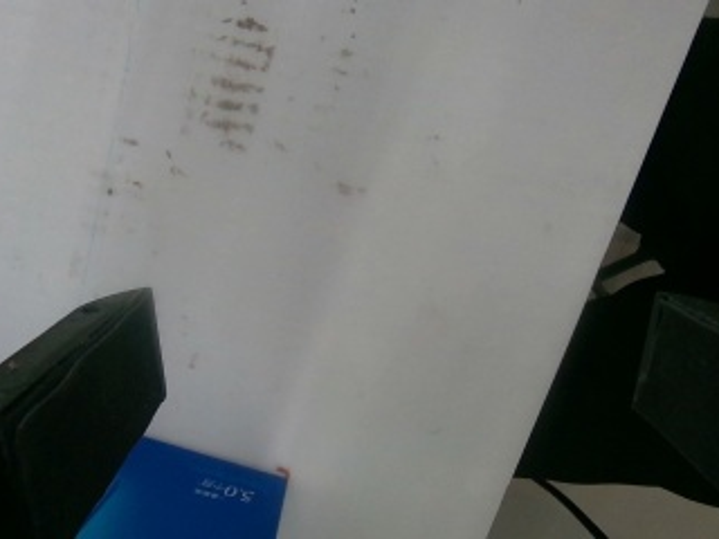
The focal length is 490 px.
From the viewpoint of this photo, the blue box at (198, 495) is twenty-eight centimetres away.
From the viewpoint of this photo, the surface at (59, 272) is twenty-nine centimetres away.
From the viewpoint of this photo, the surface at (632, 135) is twenty-nine centimetres away.
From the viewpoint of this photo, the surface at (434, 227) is twenty-nine centimetres away.
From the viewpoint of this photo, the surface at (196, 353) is thirty centimetres away.
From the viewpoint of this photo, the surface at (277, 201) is twenty-nine centimetres away.
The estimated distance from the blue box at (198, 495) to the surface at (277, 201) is eighteen centimetres.
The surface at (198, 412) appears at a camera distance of thirty-one centimetres.
